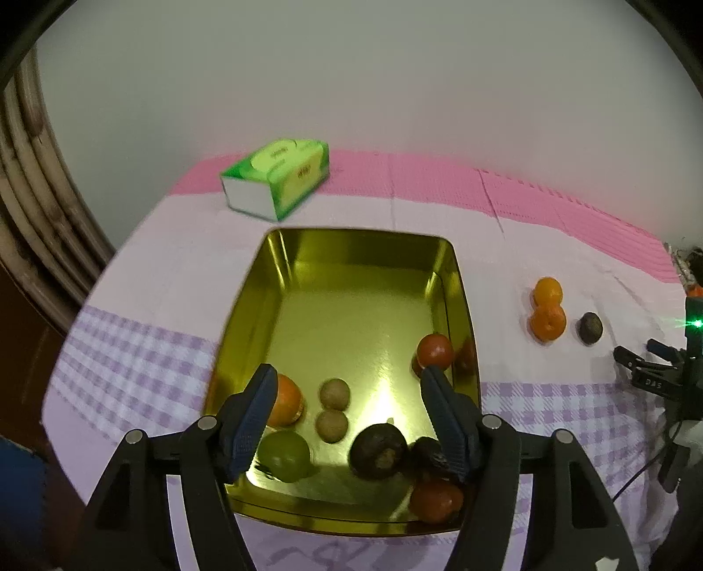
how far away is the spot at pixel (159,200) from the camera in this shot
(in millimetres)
about 582 millimetres
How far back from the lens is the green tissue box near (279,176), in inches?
about 11.4 inches
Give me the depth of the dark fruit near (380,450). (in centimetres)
about 15.1 centimetres
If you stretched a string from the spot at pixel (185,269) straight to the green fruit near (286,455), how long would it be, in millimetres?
about 245 millimetres
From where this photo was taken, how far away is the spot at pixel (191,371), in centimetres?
about 20.6 centimetres
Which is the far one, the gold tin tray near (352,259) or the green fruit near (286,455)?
the gold tin tray
